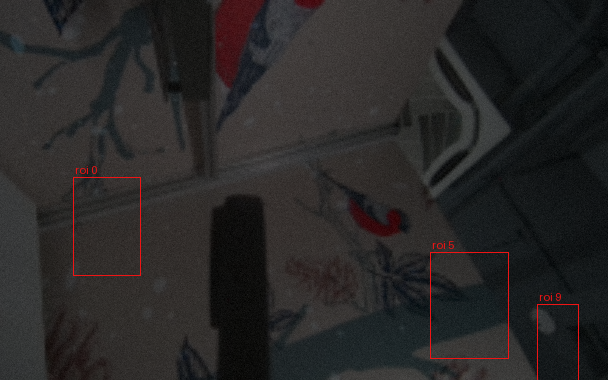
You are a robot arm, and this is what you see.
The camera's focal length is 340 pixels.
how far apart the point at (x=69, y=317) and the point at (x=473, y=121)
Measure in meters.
2.323 m

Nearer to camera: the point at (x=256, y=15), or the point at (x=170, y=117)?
The point at (x=256, y=15)

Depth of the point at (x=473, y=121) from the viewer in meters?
2.330 m

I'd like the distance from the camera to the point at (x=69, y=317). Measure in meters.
0.639 m

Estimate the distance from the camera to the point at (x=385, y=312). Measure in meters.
0.778 m

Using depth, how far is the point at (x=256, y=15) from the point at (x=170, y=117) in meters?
0.245 m

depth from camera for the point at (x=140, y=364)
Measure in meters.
0.629 m

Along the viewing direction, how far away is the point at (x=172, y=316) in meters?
0.684 m

